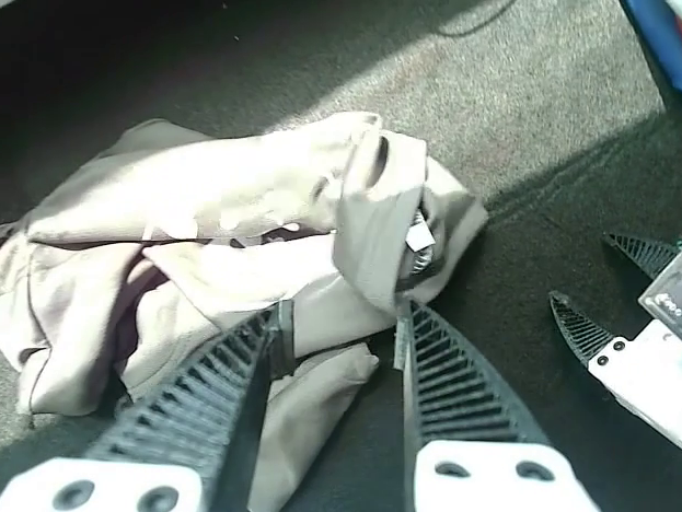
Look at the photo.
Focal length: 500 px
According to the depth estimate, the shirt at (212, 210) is 29.7cm from the camera.
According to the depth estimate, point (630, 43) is 30.1cm from the camera.
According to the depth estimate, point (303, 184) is 29.0cm from the camera.
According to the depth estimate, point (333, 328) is 29.7cm from the camera.
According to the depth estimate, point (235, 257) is 30.6cm from the camera.
